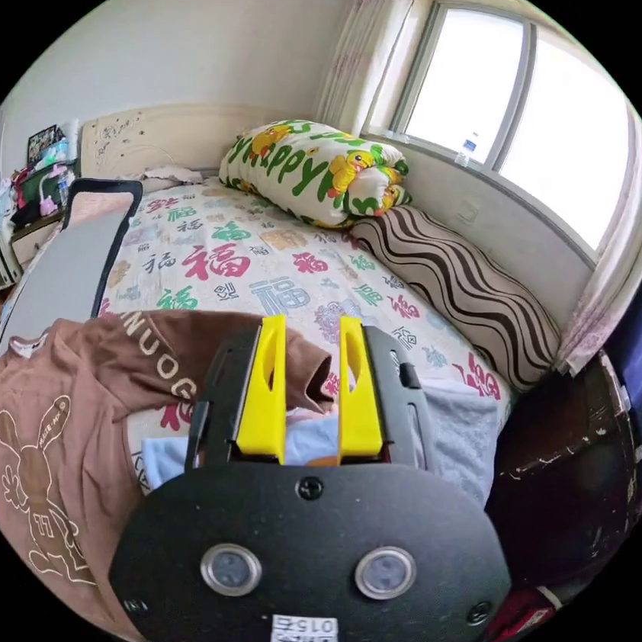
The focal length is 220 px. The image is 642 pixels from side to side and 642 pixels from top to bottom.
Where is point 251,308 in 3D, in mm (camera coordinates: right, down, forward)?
(-170, -31, 516)

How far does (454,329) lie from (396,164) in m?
0.85

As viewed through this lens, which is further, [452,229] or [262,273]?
[452,229]

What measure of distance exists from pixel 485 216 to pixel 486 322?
0.50 meters

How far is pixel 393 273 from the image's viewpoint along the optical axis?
876 millimetres

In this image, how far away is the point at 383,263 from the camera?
0.91 metres

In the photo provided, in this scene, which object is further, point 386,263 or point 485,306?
point 386,263

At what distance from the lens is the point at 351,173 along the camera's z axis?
77.6cm

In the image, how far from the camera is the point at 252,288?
0.57 metres

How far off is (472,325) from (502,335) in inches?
4.50

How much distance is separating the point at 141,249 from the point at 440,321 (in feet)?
3.65

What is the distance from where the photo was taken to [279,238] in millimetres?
846

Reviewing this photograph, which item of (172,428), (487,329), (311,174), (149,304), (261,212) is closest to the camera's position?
(172,428)

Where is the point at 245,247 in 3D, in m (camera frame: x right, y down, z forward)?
(-0.273, -0.267, 0.725)

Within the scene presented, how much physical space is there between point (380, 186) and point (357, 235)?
25.5 centimetres

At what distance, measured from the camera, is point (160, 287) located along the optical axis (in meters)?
0.48

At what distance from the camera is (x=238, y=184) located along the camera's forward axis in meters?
1.21

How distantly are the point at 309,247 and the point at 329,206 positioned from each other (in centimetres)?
21.2

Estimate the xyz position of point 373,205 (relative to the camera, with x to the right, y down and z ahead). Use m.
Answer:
(0.236, -0.502, 0.853)

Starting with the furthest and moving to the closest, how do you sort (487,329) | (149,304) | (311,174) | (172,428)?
(311,174) → (487,329) → (149,304) → (172,428)

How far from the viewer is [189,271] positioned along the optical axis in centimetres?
55.9

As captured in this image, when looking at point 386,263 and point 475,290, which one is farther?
point 386,263

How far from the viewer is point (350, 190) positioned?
844 mm
